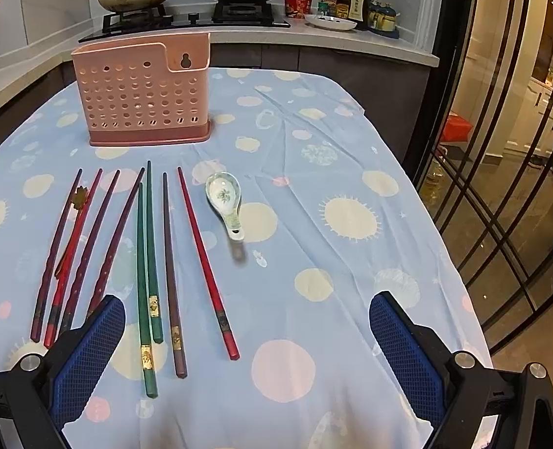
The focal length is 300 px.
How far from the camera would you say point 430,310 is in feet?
0.82

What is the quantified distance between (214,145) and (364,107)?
0.82 m

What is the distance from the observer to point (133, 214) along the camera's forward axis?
296 mm

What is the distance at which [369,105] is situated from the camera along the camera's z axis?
3.370 feet

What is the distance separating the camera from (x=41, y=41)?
702 mm

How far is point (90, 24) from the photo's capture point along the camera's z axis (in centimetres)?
103.7

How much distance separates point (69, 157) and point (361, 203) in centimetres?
40.3

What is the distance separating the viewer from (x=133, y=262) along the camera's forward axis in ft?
0.83

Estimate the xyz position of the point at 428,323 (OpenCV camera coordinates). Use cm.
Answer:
(13.8, 8.9, 23.8)

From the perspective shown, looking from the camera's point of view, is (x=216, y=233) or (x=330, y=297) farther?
(x=216, y=233)

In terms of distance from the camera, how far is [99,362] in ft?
0.27

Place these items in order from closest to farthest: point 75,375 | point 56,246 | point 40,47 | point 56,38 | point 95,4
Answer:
point 75,375
point 56,246
point 40,47
point 56,38
point 95,4

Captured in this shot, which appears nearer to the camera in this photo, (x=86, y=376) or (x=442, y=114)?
(x=86, y=376)

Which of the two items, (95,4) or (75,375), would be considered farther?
(95,4)

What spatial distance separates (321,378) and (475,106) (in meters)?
1.49

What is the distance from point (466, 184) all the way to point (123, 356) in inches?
42.87

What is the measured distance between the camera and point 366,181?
0.38 metres

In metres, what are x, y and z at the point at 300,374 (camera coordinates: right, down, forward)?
(0.019, 0.109, 0.202)

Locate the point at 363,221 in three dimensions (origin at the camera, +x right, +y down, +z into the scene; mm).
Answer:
(95, -3, 324)

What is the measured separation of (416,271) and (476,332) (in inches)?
3.63

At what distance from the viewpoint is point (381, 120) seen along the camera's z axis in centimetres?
108.0

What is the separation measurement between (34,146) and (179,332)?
1.391 ft

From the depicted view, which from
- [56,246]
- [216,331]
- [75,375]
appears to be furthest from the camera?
[56,246]
